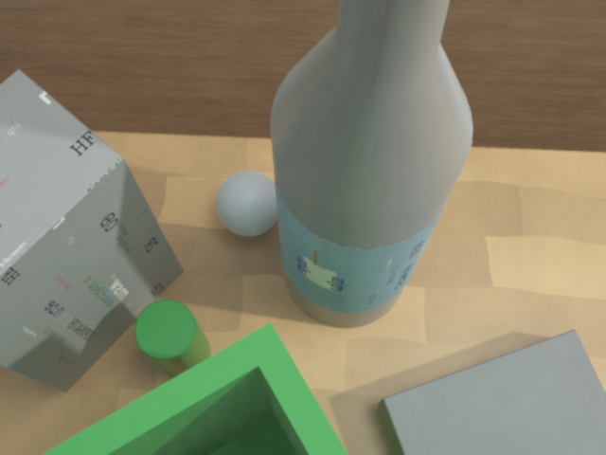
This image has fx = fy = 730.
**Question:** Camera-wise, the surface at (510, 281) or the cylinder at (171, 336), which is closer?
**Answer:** cylinder at (171, 336)

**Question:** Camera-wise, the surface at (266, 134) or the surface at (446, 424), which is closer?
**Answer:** surface at (446, 424)

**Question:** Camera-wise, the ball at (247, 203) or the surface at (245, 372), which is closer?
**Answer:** surface at (245, 372)

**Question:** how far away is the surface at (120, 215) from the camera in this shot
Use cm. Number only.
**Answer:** 32.8

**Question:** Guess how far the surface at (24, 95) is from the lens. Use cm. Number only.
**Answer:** 30.6

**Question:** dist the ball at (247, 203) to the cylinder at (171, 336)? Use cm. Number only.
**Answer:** 9.4

